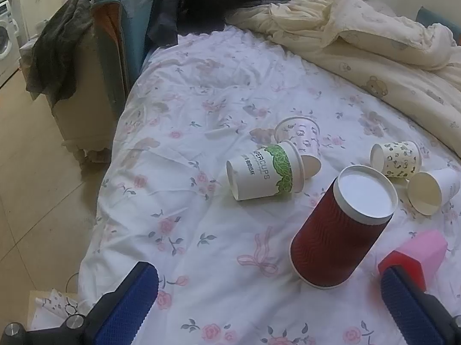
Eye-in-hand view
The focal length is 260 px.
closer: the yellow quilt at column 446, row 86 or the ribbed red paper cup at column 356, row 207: ribbed red paper cup
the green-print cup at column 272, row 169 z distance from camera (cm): 30.9
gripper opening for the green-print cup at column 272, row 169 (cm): 5.9
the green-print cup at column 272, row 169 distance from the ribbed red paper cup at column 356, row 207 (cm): 13.3
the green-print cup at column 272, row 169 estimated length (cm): 9.0
